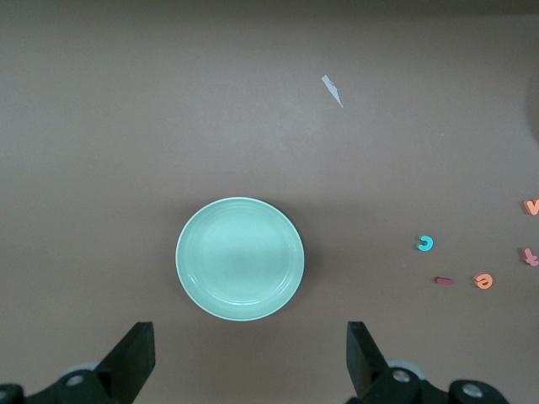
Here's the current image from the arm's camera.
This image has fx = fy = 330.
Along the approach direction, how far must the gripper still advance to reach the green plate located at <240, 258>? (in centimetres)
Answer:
The green plate located at <240, 258> is 35.3 centimetres ahead.
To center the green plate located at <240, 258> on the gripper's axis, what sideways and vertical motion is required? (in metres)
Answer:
The alignment correction needed for the green plate located at <240, 258> in the gripper frame is 0.041 metres to the left and 0.054 metres down.
